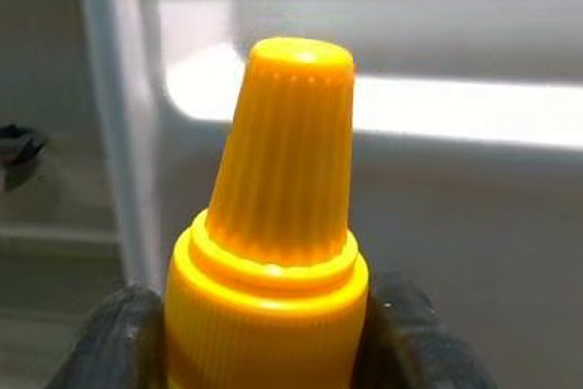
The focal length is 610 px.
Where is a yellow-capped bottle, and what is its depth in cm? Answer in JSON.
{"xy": [266, 287], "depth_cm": 7.2}
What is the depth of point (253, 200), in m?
0.071
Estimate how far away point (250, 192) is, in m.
0.071
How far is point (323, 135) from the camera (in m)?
0.068
